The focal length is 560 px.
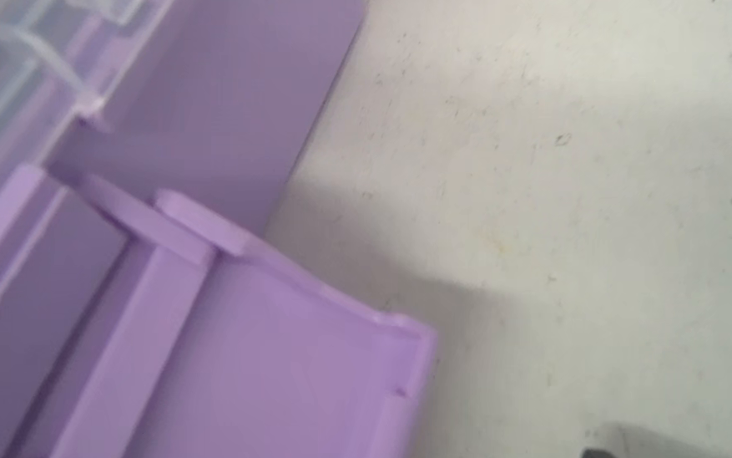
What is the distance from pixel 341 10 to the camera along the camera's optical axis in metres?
0.145

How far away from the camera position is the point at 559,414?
117mm

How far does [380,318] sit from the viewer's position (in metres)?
0.095

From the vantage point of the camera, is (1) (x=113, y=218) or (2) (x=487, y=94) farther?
(2) (x=487, y=94)

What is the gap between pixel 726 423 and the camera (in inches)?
4.52

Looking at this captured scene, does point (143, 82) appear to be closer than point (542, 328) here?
Yes

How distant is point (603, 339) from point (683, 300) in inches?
0.70

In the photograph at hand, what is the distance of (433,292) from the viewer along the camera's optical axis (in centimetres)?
12.9

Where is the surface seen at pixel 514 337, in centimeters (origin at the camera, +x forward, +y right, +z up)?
(12.4, 2.9, -2.0)

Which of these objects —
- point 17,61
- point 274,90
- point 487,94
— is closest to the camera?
point 17,61

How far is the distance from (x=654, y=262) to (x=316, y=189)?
0.244 ft

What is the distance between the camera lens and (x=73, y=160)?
0.233 feet

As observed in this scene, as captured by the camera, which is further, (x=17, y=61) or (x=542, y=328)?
(x=542, y=328)

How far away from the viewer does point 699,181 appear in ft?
0.447

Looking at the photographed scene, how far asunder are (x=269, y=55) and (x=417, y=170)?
0.155ft

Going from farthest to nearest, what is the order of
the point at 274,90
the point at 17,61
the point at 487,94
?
the point at 487,94
the point at 274,90
the point at 17,61

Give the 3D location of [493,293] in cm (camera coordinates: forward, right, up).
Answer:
(12.8, 2.6, -1.2)

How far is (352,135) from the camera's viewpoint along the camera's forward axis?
14.9 cm

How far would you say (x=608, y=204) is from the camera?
135 mm

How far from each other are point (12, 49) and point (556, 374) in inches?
4.26

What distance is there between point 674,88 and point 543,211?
4.7cm

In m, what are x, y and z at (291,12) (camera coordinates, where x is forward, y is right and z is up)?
(0.120, -0.017, 0.045)
